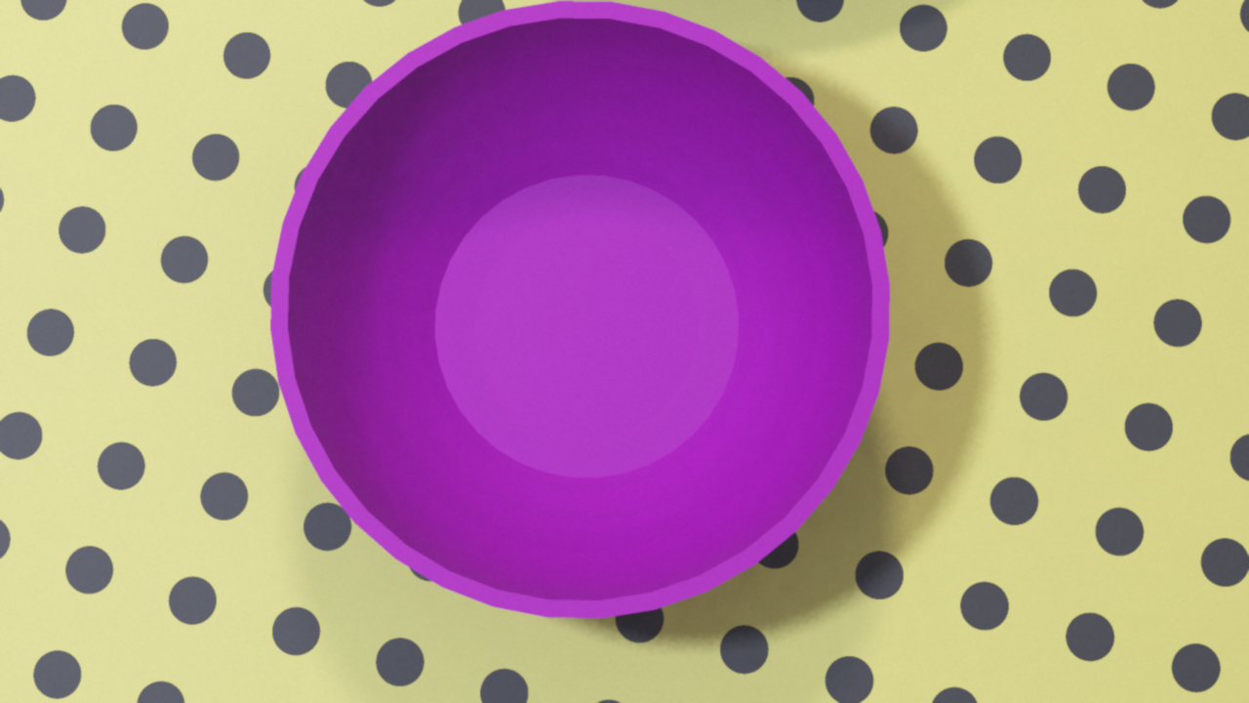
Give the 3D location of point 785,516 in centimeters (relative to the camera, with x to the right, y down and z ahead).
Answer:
(2.7, 2.8, 50.0)

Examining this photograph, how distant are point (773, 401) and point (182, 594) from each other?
114 mm

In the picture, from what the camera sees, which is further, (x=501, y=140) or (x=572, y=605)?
(x=501, y=140)

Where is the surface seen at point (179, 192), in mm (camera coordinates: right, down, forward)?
(-83, -29, 547)

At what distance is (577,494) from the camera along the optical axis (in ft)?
1.750

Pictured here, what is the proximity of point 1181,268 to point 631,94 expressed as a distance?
10.7 cm

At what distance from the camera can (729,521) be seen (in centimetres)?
51.6

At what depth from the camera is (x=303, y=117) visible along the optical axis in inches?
21.56

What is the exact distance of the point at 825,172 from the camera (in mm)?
510

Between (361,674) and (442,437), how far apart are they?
46mm

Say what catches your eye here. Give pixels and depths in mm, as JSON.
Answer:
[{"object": "bowl", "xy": [580, 310], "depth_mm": 539}]

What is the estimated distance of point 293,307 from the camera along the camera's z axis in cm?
50.7

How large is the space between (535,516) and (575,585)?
0.077 ft

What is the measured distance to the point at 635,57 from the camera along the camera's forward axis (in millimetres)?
519

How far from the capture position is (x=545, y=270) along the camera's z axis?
1.772 feet

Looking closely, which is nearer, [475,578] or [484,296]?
[475,578]

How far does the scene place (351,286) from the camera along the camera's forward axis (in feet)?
1.724
